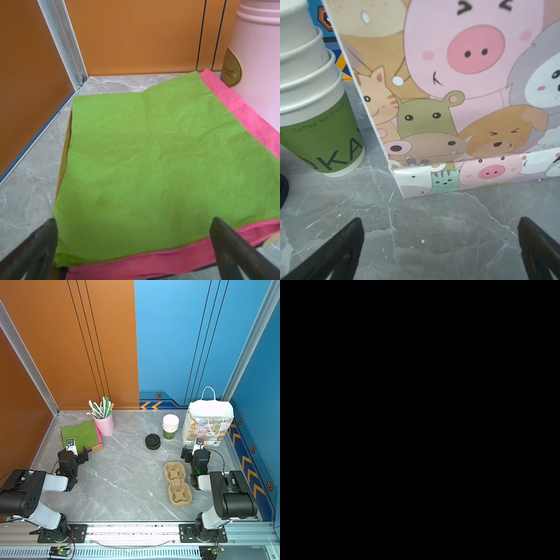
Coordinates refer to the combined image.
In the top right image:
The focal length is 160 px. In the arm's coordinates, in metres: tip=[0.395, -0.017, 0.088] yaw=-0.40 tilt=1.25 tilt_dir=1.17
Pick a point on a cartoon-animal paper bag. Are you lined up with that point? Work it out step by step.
Cartoon-animal paper bag: pixel (488, 97)
Where the gripper would land if lowered vertically: (440, 254)
Gap right in the image ≈ 0.031 m
Gap up in the image ≈ 0.052 m
Image right, in the arm's axes = (cos(yaw), sin(yaw)) = (cos(-0.40), sin(-0.40)) = (0.921, -0.389)
Image up, in the arm's axes = (-sin(yaw), cos(yaw)) = (0.389, 0.921)
Move = gap right × image right + gap up × image up = 0.031 × (0.921, -0.389) + 0.052 × (0.389, 0.921) = (0.049, 0.036) m
Target = tip + move = (0.395, -0.017) + (0.049, 0.036) = (0.444, 0.019) m
Distance to move = √(0.049² + 0.036²) = 0.061 m
Lined up (within 0.02 m)? 0.061 ≥ 0.02, so no
